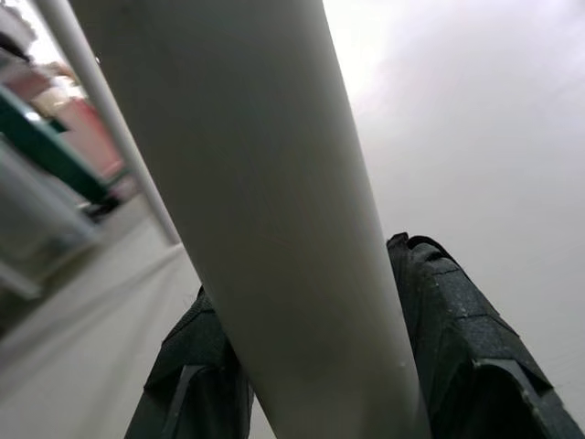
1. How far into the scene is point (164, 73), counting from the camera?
6.1 centimeters
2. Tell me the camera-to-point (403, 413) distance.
6.4 centimeters
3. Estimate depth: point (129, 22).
5.9 centimeters
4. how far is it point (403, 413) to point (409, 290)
2.2 centimeters
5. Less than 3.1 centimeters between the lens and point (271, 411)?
No
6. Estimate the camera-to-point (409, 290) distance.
7.4 centimeters
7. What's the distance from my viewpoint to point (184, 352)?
6.3 centimeters
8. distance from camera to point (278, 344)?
6.1 centimeters
